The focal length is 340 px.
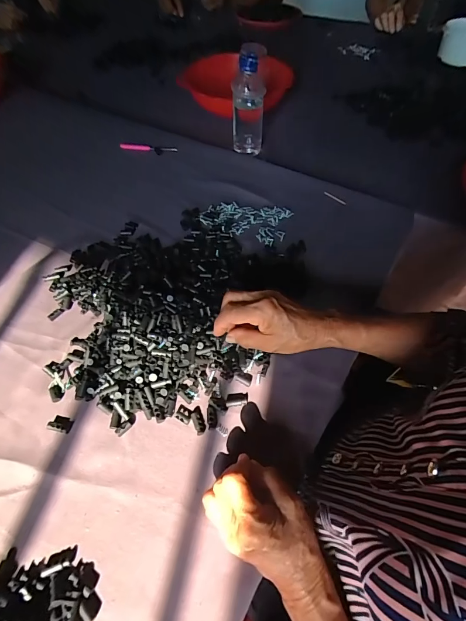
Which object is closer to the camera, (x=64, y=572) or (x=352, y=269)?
(x=64, y=572)

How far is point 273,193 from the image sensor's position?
0.617 m

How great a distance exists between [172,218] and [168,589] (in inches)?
19.63

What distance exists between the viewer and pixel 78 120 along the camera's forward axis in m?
0.766

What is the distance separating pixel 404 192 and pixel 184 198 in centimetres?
52.3

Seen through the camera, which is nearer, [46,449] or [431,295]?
[46,449]

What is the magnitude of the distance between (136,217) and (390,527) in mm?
540

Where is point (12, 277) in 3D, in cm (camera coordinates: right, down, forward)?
(-33.4, -5.0, 52.0)

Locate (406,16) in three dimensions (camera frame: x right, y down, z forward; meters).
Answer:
(0.554, -0.939, 1.095)

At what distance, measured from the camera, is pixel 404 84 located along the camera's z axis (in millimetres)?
910

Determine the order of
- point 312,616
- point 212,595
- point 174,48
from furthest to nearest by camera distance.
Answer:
1. point 174,48
2. point 212,595
3. point 312,616

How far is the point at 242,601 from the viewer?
30.1cm

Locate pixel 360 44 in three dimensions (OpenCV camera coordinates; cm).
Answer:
(39.2, -82.0, 105.6)

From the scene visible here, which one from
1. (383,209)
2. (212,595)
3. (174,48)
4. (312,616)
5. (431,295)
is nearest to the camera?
(312,616)

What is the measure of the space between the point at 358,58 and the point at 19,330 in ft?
3.814

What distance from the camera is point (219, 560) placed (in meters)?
0.317

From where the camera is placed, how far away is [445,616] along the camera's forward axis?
162 millimetres

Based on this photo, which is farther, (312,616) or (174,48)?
(174,48)

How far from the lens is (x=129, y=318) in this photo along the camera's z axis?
0.430 meters

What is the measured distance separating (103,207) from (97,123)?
0.263 m

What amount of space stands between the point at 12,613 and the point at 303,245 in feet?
1.750

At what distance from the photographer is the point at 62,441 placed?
37.8 centimetres

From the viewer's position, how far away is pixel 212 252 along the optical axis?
537mm
